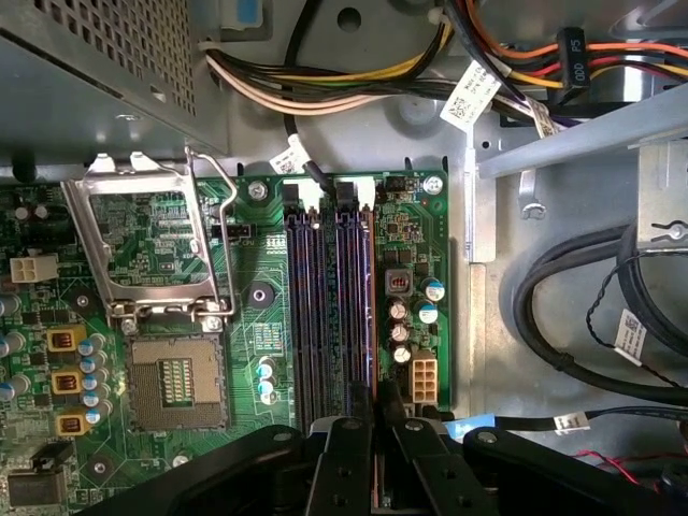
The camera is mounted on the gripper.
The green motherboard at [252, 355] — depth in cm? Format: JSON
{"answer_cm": 18.1}

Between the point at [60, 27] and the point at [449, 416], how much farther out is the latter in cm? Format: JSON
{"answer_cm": 10.4}

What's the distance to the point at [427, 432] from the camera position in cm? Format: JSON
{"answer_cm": 11.2}

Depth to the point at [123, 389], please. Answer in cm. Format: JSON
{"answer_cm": 18.2}

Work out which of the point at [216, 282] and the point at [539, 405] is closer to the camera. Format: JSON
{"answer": "point at [216, 282]"}

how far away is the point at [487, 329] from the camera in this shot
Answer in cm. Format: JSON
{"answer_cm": 19.5}

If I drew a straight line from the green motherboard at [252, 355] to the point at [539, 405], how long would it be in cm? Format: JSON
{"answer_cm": 13.6}

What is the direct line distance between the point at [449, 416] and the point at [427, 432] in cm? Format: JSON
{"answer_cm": 6.9}

